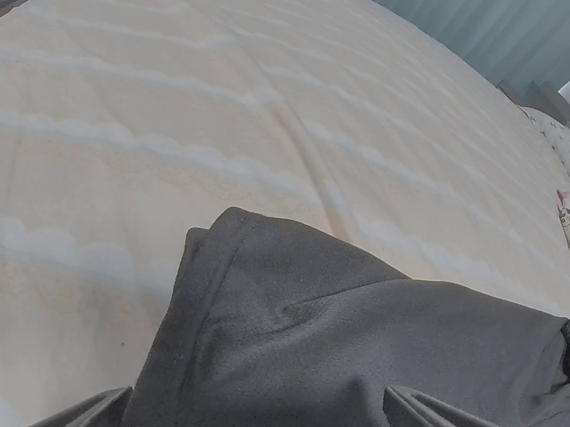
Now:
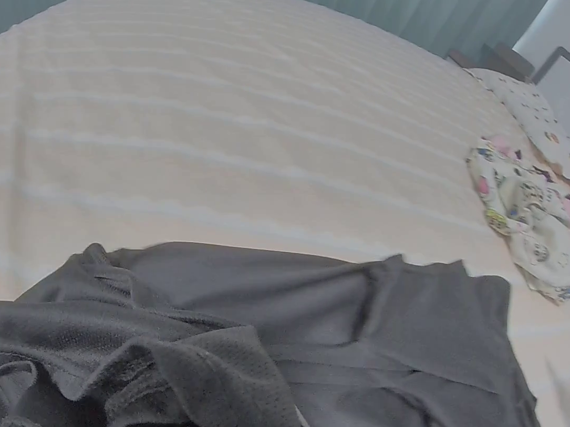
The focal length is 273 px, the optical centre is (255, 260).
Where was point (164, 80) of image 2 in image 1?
[396, 99]
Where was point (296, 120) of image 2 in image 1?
[493, 175]
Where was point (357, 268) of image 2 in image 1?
[559, 327]
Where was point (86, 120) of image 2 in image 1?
[363, 129]
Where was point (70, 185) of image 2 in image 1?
[407, 228]
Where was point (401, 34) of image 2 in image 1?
[463, 59]
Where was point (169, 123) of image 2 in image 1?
[436, 162]
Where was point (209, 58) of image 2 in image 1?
[405, 79]
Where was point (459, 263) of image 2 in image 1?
out of view
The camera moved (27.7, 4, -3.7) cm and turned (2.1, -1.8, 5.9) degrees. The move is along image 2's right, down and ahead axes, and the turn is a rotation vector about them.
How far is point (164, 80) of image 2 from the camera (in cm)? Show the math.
Match in image 1: (396, 99)
Lens distortion: too large to triangulate
Depth ≈ 31.2 cm
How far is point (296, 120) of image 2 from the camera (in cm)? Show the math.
Match in image 1: (493, 175)
Lens distortion: too large to triangulate
Depth ≈ 32.8 cm
